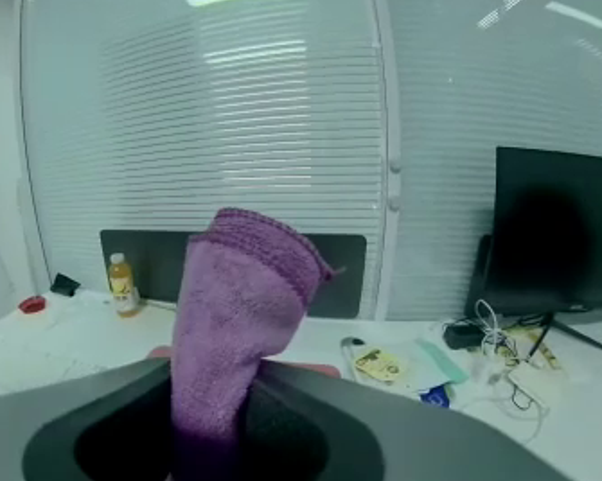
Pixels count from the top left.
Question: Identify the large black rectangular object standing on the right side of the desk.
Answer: It is a computer monitor.

Question: Is pixel (417,176) farther from the camera than pixel (254,232)? Write 1 for yes and 0 for no.
Answer: 1

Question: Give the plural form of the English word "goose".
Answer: The plural of "goose" is "geese".

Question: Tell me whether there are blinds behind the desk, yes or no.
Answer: Yes, there are blinds.

Question: nearer the camera? pixel (38,349) or pixel (115,323)
Answer: Pixel (38,349)

Question: What is the distance between the camera and pixel (72,395)?
Answer: Approximately 5.2 cm

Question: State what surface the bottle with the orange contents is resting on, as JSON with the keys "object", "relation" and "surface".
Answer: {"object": "bottle", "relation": "on", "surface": "white desk"}

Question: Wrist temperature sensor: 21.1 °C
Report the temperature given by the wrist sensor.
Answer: The wrist sensor reads 21.1 °C.

Question: How far does the purple knitted cloth located at (238,314) lie from the point of view of this shot?
Answer: Approximately 8.7 cm

